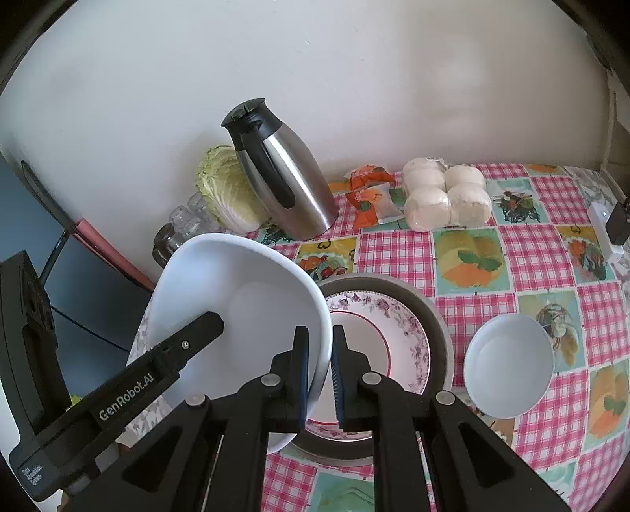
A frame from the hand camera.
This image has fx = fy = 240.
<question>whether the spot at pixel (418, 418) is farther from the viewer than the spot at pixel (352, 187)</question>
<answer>no</answer>
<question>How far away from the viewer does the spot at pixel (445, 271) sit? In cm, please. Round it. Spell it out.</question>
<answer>thirty-one centimetres</answer>
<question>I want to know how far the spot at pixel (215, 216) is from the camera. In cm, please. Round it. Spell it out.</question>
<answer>fifty-one centimetres</answer>
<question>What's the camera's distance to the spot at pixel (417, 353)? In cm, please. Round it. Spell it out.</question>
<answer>twenty-four centimetres</answer>
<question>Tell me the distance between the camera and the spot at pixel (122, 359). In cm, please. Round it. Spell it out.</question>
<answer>one hundred five centimetres</answer>
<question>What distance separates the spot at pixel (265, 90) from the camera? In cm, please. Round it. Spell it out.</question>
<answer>forty centimetres</answer>
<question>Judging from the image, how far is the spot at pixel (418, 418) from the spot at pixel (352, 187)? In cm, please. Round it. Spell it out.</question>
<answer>forty-four centimetres</answer>
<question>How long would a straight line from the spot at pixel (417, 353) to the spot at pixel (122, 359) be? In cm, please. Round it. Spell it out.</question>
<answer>one hundred fifty-eight centimetres</answer>
